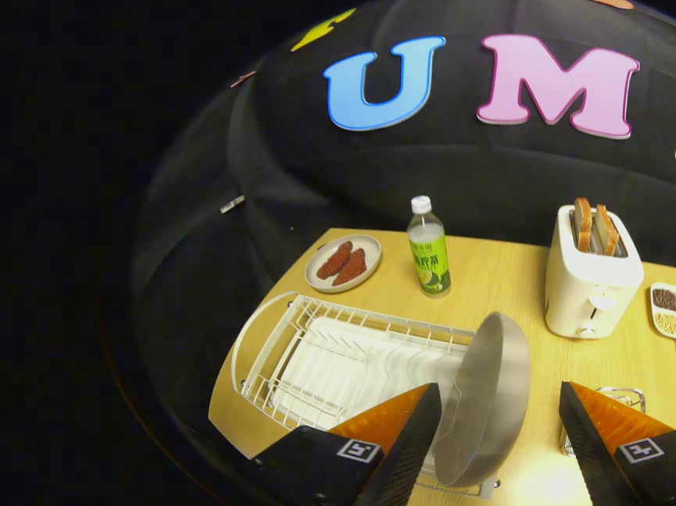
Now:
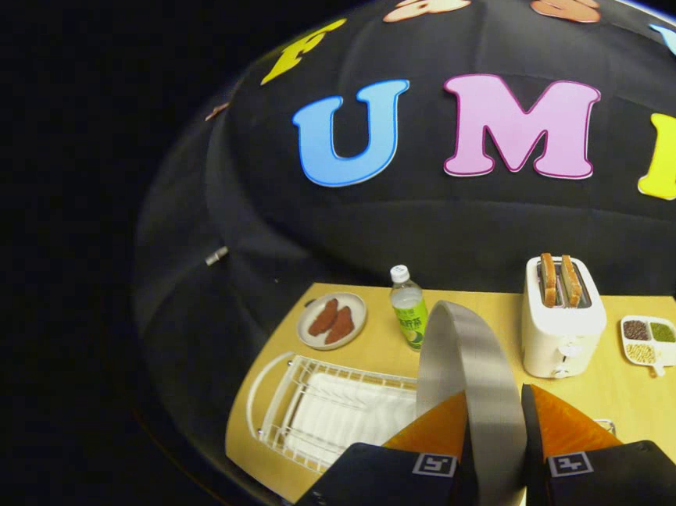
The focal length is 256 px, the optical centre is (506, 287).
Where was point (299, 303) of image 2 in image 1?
[312, 247]
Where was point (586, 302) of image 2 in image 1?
[622, 253]
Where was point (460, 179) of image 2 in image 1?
[493, 126]
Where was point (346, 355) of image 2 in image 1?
[353, 299]
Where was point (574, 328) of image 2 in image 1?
[608, 277]
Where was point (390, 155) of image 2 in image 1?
[421, 100]
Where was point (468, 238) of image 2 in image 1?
[497, 187]
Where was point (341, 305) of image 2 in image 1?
[355, 247]
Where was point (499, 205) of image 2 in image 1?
[533, 155]
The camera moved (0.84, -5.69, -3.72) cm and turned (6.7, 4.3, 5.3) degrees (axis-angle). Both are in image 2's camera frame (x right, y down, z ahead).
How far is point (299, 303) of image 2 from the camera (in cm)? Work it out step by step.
Same point in image 1: (312, 247)
Lens distortion: too large to triangulate
Estimated depth ≈ 55.0 cm
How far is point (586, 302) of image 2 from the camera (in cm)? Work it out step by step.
Same point in image 1: (622, 253)
Lens distortion: too large to triangulate
Estimated depth ≈ 39.8 cm
